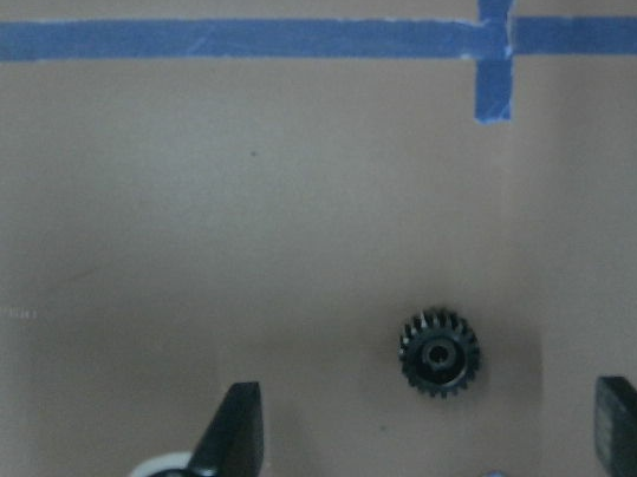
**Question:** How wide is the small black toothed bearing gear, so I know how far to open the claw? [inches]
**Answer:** About 0.9 inches.

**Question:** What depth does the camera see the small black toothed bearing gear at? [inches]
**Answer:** About 5.9 inches.

